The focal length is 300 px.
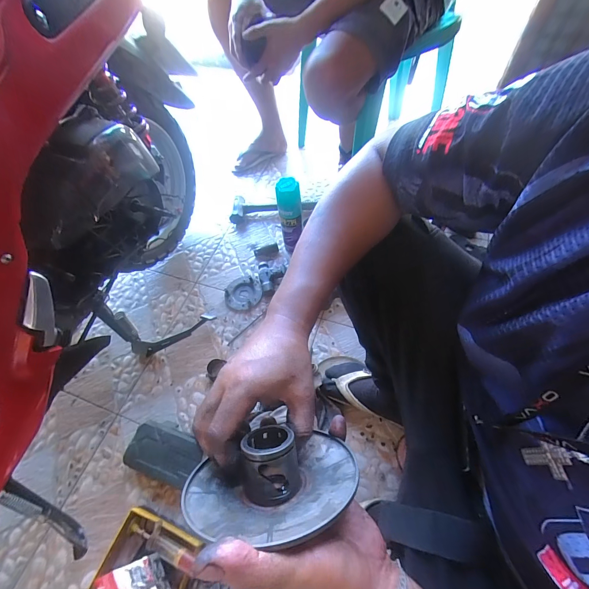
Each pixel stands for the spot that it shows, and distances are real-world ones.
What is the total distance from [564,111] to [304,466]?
314 millimetres

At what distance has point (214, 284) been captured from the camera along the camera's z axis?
3.068 feet

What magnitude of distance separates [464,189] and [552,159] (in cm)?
7.4

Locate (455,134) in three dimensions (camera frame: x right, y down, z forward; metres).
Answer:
(0.138, -0.137, 0.259)

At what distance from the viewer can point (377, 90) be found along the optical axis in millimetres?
717

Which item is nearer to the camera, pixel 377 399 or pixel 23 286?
pixel 23 286

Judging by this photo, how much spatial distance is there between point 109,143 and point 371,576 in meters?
0.712

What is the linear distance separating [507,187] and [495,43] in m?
1.047

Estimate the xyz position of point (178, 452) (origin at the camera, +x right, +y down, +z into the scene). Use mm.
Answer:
(-250, 340, 650)

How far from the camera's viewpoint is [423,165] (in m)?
0.286

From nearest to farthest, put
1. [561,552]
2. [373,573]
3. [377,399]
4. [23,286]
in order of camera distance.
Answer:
[373,573], [561,552], [23,286], [377,399]

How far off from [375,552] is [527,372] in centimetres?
18.0

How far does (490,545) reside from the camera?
0.256 m

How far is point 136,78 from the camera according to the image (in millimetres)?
796

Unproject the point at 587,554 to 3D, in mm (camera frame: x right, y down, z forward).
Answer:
(212, 188, 219)

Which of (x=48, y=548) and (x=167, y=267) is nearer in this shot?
(x=48, y=548)

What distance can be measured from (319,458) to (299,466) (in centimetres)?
1.9

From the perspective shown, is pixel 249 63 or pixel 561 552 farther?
pixel 249 63

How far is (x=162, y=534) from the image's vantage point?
1.886 ft

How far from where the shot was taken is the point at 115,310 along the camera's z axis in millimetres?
915

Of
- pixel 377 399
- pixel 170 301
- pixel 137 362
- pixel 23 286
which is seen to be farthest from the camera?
pixel 170 301

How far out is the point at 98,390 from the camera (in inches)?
31.05

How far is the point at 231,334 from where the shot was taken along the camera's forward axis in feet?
2.761
